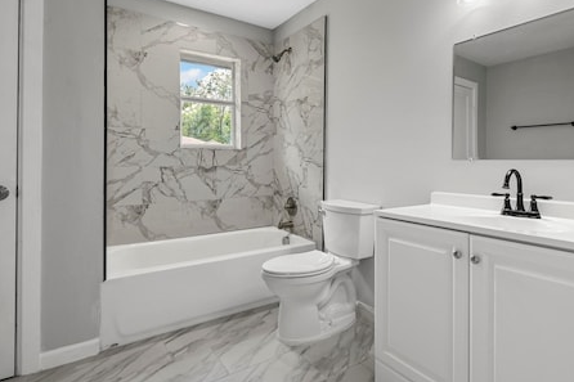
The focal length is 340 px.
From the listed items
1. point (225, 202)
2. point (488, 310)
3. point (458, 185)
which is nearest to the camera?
point (488, 310)

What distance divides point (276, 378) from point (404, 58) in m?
1.99

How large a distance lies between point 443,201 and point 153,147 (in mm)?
2382

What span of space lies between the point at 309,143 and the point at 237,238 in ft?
3.74

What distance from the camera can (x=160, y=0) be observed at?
9.66ft

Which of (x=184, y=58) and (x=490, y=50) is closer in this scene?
(x=490, y=50)

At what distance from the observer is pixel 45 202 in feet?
6.35

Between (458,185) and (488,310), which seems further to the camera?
(458,185)

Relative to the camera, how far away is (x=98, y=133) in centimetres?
205

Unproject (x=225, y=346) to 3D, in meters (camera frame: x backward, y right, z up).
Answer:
(-2.15, -0.35, -0.92)

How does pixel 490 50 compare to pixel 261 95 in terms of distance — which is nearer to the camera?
pixel 490 50

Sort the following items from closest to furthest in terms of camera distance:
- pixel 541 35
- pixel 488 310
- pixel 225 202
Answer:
pixel 488 310, pixel 541 35, pixel 225 202

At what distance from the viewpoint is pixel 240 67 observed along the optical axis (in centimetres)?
336

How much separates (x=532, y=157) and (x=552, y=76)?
0.37 m

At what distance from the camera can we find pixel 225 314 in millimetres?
2539

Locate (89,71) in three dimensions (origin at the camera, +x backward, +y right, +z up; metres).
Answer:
(-1.99, -1.12, 0.69)

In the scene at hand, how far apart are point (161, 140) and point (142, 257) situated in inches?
39.2

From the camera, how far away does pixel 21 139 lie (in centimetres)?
184

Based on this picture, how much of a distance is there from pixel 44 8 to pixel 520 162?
2.56m

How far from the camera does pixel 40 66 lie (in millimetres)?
1844

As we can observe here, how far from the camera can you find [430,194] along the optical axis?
1.95 m

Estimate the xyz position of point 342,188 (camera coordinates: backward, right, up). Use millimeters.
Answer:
(-2678, 453, 28)

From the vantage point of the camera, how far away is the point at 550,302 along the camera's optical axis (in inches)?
40.4
